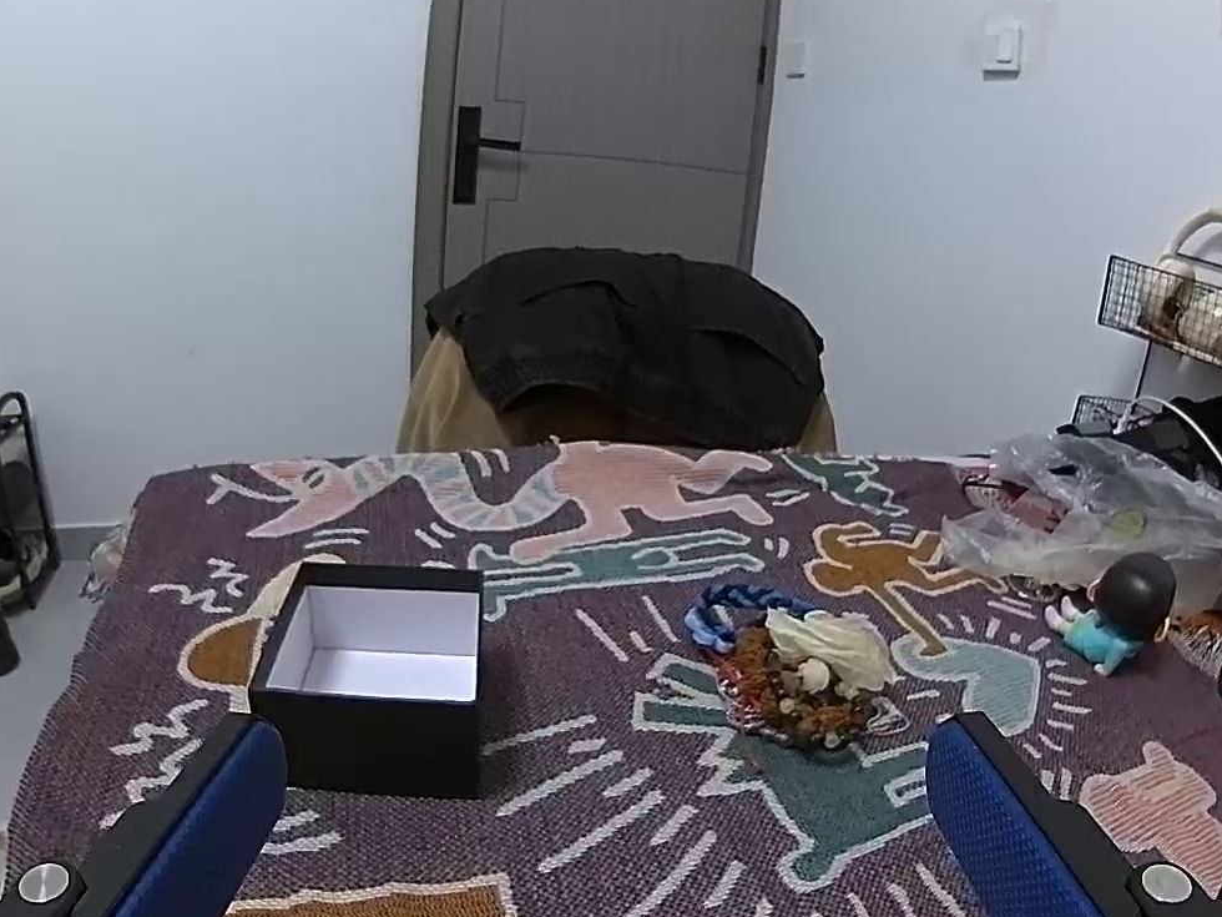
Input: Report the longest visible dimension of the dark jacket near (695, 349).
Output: close to 48.9 cm
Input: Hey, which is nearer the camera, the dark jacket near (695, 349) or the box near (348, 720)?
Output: The closer one is the box.
